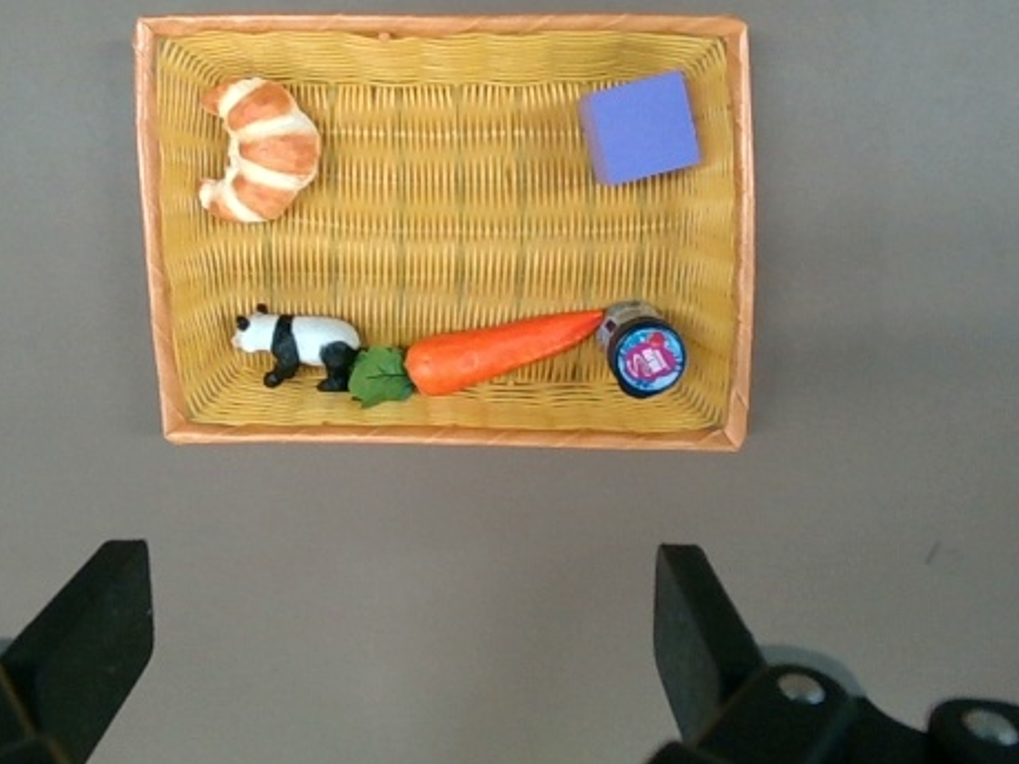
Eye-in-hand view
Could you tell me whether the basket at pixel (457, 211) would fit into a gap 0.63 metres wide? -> Yep
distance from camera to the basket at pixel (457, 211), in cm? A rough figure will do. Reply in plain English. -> Looking through the camera, the basket at pixel (457, 211) is about 62 centimetres away.
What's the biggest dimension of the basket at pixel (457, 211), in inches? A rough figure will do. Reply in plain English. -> Measured along its longest side, the basket at pixel (457, 211) is about 16 inches.
